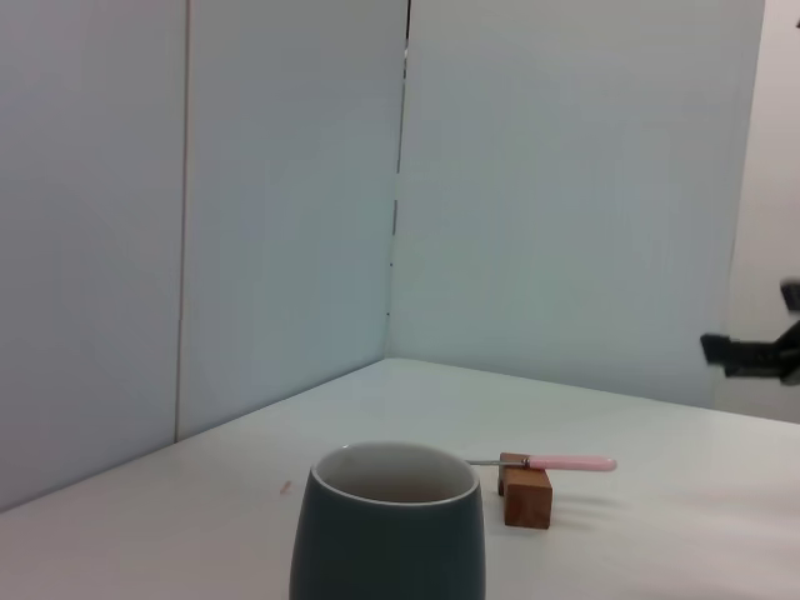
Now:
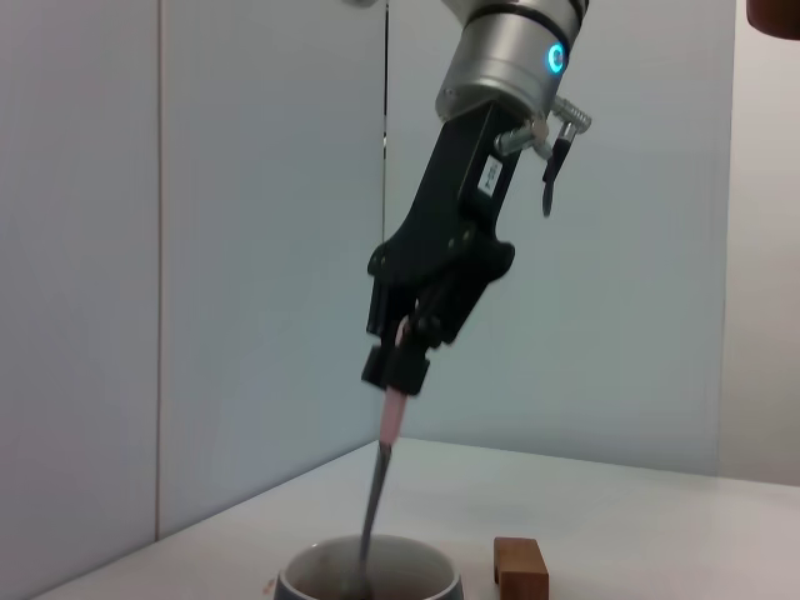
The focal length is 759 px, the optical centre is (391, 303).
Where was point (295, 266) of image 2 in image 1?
[315, 184]
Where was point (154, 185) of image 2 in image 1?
[182, 94]
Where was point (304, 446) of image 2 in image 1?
[316, 361]
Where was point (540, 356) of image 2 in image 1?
[550, 285]
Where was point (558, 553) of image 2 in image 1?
[559, 470]
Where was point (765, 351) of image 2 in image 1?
[767, 291]
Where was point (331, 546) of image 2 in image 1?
[359, 449]
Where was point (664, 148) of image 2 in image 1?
[691, 80]
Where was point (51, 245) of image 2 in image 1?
[84, 150]
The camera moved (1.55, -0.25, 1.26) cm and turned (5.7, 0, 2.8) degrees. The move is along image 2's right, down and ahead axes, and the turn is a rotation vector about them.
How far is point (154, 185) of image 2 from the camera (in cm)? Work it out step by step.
In image 1: (182, 94)
Lens distortion: small
Corrected for the turn = (182, 94) rotated by (-5.7, 0, -2.8) degrees = (179, 183)
Parallax in x = 179 - 154 = 25 px
Pixels from centre = 179 - 391 = -212 px
Depth = (focal length · move right - pixels from centre · move ahead) / parallax = (759 · 1.55 - (-212) · 1.26) / 25 = (1176.45 - (-267.12)) / 25 = 1443.57 / 25 = 57.7 cm
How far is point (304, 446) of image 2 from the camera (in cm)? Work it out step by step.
In image 1: (316, 361)
Lens distortion: small
Corrected for the turn = (316, 361) rotated by (-5.7, 0, -2.8) degrees = (320, 441)
Parallax in x = 320 - 304 = 16 px
Pixels from centre = 320 - 391 = -71 px
Depth = (focal length · move right - pixels from centre · move ahead) / parallax = (759 · 1.55 - (-71) · 1.26) / 16 = (1176.45 - (-89.46)) / 16 = 1265.91 / 16 = 79.1 cm
